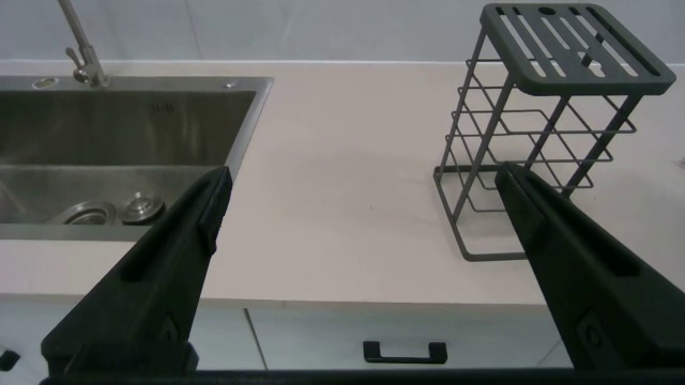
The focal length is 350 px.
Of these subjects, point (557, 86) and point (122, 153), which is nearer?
point (557, 86)

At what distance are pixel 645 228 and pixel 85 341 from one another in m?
0.52

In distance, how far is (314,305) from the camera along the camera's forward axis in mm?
327

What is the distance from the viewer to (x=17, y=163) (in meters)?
0.71

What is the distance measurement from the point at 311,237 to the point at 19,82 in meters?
0.69

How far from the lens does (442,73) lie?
0.71m

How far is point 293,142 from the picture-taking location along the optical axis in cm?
51.4

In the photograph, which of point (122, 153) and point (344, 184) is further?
point (122, 153)

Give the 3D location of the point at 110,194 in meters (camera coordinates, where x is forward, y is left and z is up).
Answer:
(0.657, 0.437, 0.006)

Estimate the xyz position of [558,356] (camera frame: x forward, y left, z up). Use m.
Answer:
(0.440, -0.274, -0.202)

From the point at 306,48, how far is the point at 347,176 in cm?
40.2

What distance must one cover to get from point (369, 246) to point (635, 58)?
278 millimetres

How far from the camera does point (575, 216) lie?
3.79 inches

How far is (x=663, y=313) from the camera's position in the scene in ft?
0.23

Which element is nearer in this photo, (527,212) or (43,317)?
(527,212)

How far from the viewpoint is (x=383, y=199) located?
428mm

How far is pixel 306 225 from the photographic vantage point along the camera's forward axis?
1.298ft
